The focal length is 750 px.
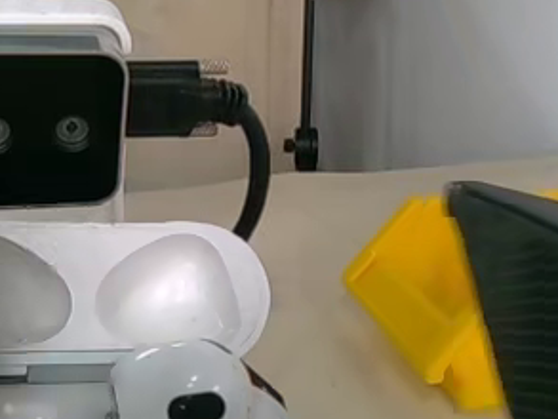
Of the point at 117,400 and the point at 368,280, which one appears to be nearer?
the point at 117,400

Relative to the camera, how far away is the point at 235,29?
41.78 inches

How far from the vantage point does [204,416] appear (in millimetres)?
110

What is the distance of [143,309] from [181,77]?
65 mm

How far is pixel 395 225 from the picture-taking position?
0.482 metres

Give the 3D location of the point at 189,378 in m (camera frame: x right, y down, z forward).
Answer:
(-0.014, 0.026, 0.116)

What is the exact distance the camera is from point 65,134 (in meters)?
0.171

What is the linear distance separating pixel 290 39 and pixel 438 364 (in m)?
0.794

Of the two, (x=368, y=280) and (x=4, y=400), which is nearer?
(x=4, y=400)

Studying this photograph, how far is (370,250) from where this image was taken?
482 mm

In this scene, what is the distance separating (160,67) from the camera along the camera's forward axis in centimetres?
19.2

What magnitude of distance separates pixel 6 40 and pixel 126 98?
0.100 feet

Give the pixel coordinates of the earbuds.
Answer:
(176, 408)

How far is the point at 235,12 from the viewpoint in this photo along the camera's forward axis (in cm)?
105.4

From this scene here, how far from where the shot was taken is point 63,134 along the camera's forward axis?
0.170 metres

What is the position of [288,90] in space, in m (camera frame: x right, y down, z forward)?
(0.012, -0.178, 1.121)
